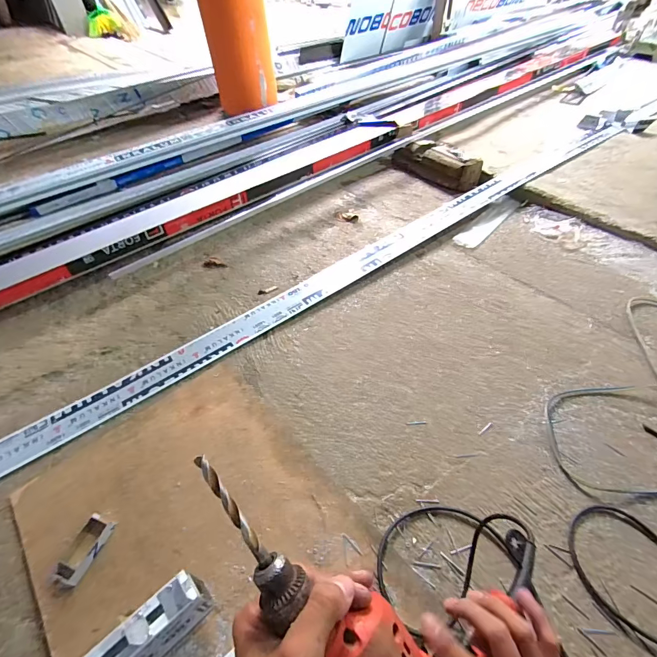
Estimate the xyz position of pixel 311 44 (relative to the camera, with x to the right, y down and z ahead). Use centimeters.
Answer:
(-8.5, -142.2, 186.6)

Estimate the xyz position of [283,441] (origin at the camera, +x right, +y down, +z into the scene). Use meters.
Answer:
(-0.075, 0.191, 0.627)

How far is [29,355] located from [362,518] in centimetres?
75.9

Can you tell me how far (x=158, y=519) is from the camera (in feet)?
1.819

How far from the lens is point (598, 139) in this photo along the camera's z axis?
1239 mm

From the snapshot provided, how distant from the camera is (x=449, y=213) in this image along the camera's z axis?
40.34 inches

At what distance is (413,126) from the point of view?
1.264 meters

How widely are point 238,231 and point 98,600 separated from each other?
2.789ft

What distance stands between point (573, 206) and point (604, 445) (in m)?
0.679

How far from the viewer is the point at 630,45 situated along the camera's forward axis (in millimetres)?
1712

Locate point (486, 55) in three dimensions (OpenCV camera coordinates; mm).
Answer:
(737, -1276, 1744)

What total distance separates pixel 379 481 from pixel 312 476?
105 mm

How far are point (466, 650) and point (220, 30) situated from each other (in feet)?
6.049

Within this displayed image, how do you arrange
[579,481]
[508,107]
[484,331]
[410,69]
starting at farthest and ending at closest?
[410,69] → [508,107] → [484,331] → [579,481]

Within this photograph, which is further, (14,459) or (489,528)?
(14,459)

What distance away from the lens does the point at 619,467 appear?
1.917 ft

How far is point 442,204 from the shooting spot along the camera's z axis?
1063 mm

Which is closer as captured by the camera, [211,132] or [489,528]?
[489,528]

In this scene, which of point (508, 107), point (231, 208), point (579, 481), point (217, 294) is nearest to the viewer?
point (579, 481)

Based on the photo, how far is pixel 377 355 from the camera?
755 mm

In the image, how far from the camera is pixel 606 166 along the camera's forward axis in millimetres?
1125

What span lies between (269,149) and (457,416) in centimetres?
109.6

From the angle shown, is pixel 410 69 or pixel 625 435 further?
pixel 410 69
